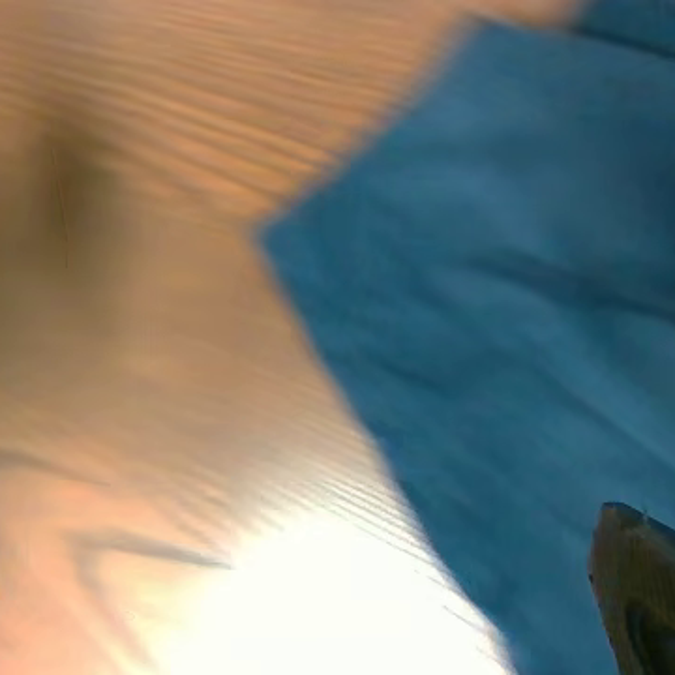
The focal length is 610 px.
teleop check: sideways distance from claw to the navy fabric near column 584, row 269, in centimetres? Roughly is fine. Looks like 14 cm to the right.
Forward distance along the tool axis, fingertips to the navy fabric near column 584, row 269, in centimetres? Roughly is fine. The navy fabric near column 584, row 269 is 19 cm ahead.
